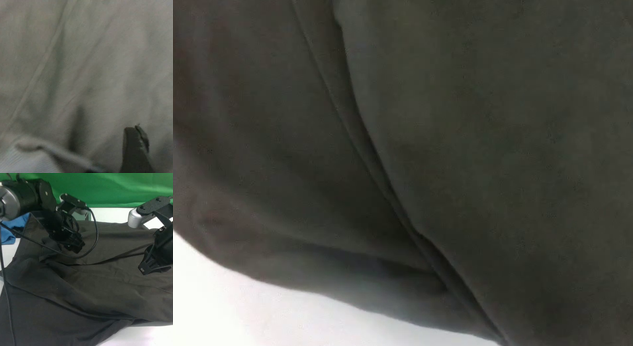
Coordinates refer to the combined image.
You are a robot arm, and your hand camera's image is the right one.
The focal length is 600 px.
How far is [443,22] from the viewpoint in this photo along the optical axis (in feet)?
0.90

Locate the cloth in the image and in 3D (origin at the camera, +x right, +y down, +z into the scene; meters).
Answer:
(546, 96), at (0.063, -0.034, 0.261)

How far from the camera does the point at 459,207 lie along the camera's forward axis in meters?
0.25

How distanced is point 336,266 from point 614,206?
126 millimetres

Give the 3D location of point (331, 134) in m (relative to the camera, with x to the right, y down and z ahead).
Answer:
(-0.033, -0.018, 0.290)

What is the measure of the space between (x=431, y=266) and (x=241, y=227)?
0.10 m

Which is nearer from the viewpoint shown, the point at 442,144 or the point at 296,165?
the point at 442,144

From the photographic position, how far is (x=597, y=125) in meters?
0.26

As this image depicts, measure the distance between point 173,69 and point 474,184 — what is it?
163 millimetres

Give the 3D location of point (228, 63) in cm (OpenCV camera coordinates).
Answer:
(-8.3, -5.3, 30.7)

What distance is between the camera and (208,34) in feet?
1.02

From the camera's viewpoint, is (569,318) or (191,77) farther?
(191,77)

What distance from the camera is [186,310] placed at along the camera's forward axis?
0.31 metres

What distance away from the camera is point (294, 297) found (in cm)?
29.6

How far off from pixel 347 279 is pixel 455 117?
0.09m

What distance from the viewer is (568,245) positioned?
0.799ft

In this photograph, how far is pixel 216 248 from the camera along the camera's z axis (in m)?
0.30

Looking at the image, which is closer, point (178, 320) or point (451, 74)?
point (451, 74)
